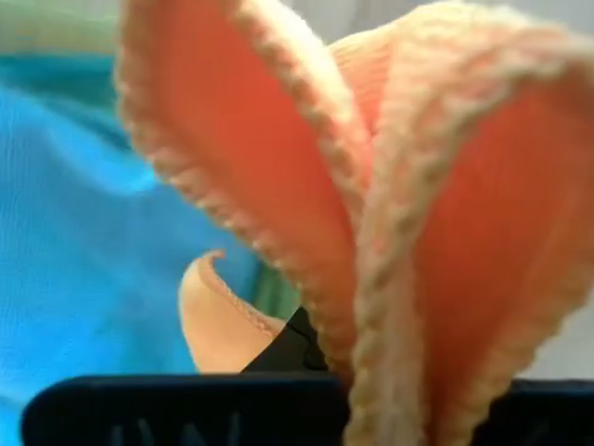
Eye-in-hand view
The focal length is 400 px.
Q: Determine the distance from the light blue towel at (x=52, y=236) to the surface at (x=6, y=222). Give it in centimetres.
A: 1.7 centimetres
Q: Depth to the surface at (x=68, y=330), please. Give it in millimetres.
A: 189 millimetres
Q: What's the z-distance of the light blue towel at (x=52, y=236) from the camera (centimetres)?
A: 18.1 centimetres
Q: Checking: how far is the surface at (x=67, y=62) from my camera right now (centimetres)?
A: 19.7 centimetres
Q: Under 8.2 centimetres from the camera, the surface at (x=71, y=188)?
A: no
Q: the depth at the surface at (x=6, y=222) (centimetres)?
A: 17.4 centimetres
